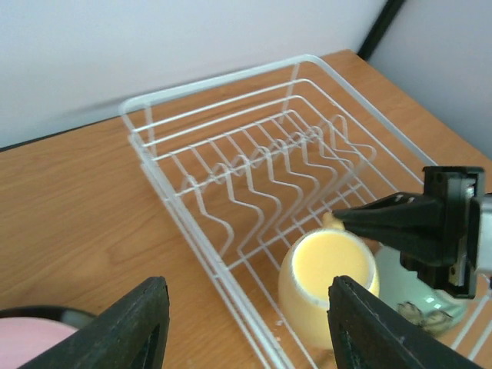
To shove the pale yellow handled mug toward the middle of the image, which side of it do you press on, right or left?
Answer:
right
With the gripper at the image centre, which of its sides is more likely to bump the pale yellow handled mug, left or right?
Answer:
right
